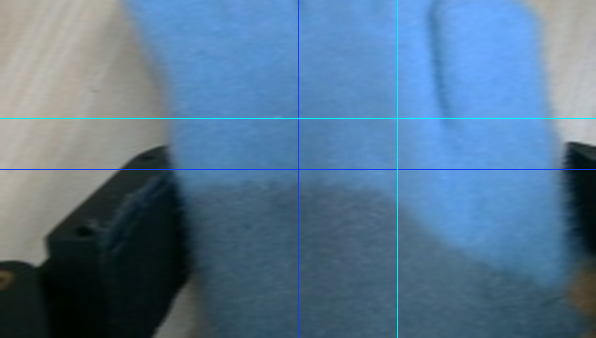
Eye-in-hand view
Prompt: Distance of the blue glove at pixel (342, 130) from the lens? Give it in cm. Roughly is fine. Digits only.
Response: 8

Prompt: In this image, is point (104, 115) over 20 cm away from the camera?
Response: No.

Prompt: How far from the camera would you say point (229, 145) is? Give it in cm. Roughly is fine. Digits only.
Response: 8

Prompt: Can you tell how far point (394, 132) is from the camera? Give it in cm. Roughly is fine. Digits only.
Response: 8

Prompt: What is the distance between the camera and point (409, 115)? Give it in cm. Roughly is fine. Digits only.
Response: 8

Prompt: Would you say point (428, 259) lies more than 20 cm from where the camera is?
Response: No.

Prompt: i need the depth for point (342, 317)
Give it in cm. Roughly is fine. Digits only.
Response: 7

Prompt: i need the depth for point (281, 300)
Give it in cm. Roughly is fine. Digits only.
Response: 8

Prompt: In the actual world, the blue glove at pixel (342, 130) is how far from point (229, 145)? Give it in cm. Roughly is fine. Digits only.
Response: 2

